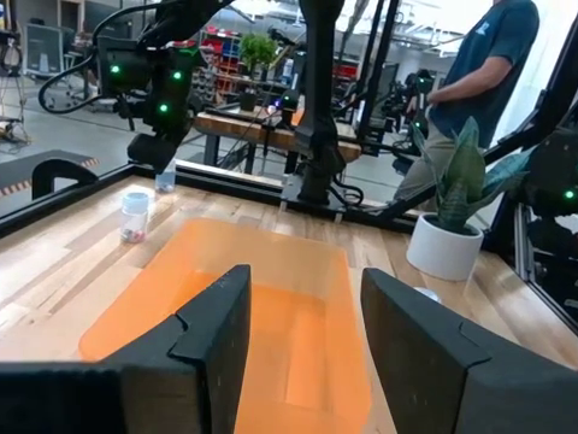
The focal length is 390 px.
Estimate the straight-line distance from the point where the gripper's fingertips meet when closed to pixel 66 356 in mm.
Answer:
290

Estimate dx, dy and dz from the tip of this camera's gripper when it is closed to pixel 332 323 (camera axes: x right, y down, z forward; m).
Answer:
(0.039, 0.091, 0.298)

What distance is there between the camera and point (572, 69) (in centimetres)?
62.0

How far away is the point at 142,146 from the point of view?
580 millimetres

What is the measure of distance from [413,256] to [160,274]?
405mm

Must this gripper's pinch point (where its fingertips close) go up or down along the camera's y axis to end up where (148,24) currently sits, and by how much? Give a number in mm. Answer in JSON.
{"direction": "up", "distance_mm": 290}

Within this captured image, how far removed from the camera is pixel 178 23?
0.521 metres

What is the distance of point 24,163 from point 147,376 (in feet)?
12.236

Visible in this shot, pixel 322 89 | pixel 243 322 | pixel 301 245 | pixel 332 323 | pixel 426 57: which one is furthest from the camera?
pixel 426 57

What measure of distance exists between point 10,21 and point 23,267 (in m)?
4.564

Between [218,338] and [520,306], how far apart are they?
605mm

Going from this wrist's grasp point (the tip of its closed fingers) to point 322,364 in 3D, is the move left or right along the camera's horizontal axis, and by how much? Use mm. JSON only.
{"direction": "right", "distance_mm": 24}

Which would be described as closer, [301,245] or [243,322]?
[243,322]

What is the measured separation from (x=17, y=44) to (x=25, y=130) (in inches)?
40.19

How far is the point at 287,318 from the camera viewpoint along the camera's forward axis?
0.422 m

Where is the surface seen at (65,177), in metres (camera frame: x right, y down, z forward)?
(-0.369, -0.065, 0.629)

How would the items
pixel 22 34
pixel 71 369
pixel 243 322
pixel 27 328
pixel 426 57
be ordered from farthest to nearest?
pixel 22 34
pixel 426 57
pixel 27 328
pixel 243 322
pixel 71 369

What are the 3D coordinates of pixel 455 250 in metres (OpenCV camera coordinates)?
(0.245, 0.049, 0.580)

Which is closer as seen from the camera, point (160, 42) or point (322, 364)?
point (322, 364)

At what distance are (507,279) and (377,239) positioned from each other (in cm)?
21.7

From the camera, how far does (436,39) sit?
3.695 meters

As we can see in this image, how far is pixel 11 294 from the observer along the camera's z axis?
1.192 feet

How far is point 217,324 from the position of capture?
0.072 metres

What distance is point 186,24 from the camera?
527mm

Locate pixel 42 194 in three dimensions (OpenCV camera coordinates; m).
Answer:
(-0.406, -0.037, 0.625)

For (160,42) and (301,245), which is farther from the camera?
(160,42)

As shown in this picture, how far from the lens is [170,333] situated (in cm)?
6.8
